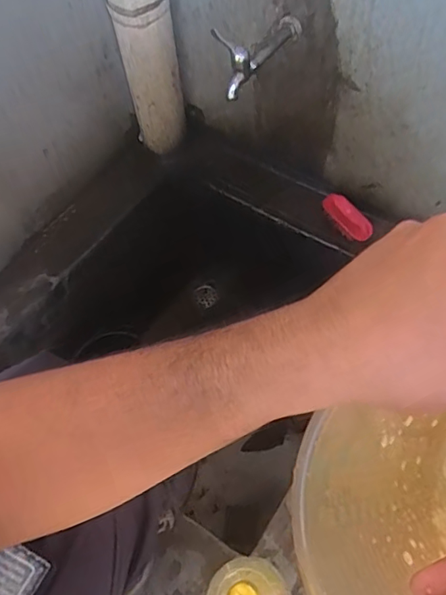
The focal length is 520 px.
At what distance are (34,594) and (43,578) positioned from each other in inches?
0.44

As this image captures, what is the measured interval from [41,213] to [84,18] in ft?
1.280

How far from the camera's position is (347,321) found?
0.233 m

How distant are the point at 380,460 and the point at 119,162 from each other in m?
1.051

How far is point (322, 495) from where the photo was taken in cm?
30.1

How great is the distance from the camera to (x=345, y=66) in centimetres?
92.5

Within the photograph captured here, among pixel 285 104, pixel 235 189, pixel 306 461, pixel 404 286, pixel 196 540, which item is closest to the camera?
pixel 404 286

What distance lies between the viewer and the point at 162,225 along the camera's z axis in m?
1.177

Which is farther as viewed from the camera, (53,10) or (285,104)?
(285,104)

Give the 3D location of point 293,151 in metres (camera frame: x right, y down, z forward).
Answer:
(0.158, -0.325, 1.149)

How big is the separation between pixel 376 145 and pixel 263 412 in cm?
88.0

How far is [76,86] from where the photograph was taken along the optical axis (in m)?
1.086

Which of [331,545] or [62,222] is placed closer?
[331,545]

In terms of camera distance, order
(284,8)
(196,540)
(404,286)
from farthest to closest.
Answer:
(284,8)
(196,540)
(404,286)

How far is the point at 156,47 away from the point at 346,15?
0.386 meters

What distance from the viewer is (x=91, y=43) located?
1.026 meters

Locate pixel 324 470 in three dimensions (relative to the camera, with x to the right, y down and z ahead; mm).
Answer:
(60, 102, 305)

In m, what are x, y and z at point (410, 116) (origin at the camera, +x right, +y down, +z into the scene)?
(0.338, -0.325, 0.925)

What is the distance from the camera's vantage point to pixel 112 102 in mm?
1158

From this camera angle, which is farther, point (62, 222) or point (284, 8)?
point (62, 222)

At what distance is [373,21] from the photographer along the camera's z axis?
837mm

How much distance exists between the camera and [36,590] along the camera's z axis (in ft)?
1.134

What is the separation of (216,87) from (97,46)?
0.275 metres
